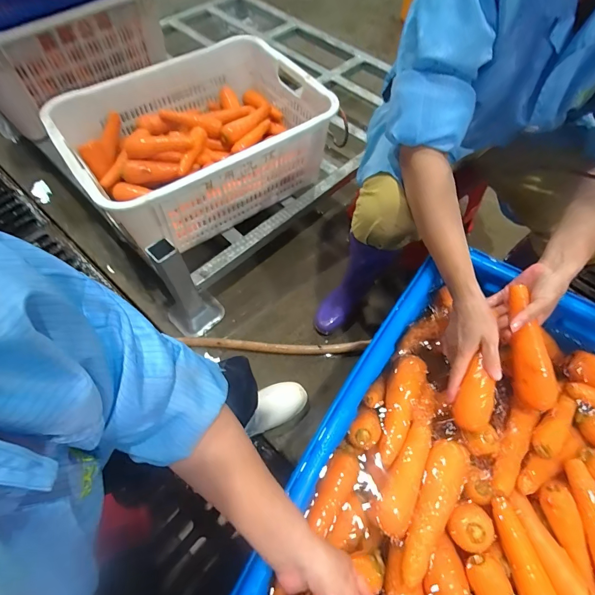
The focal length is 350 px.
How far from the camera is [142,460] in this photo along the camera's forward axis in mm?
358

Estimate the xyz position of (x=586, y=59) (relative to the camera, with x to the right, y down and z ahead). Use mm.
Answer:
(404, -333, 496)

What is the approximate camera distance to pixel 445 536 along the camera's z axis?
0.46 meters

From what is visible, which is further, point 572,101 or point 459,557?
point 572,101

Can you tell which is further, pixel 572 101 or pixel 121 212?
pixel 121 212

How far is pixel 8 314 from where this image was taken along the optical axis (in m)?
0.17

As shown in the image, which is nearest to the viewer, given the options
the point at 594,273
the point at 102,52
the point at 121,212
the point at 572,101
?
the point at 572,101

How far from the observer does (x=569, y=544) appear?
0.46m

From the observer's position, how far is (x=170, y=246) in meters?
0.73

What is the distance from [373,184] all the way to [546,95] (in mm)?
281

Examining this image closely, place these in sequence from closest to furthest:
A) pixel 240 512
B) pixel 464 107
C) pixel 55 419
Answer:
pixel 55 419 < pixel 240 512 < pixel 464 107

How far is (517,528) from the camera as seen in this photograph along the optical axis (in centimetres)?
45.5

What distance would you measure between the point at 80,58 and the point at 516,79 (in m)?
1.08

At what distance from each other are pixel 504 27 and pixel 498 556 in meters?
0.67

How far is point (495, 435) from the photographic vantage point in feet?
1.66

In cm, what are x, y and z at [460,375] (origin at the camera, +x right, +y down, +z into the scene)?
(23.6, 11.3, 51.4)

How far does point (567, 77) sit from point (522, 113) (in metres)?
0.07

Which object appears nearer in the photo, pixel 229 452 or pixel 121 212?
pixel 229 452

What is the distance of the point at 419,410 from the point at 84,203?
1.16m

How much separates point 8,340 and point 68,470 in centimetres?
12.5

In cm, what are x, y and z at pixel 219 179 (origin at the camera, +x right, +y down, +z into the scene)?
(-16.5, -25.0, 75.0)

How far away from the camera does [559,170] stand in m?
0.63

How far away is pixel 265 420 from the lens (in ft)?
2.52
